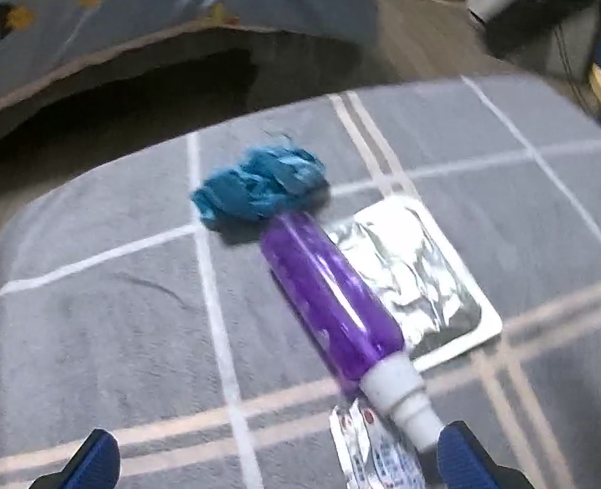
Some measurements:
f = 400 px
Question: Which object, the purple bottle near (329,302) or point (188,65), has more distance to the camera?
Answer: point (188,65)

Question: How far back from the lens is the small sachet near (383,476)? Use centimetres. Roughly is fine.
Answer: about 13 centimetres

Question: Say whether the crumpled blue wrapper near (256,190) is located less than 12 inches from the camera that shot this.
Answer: yep

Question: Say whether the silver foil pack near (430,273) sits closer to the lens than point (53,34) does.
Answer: yep

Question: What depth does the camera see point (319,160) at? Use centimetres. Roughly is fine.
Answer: about 25 centimetres

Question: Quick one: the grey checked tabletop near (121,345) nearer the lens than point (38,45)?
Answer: yep

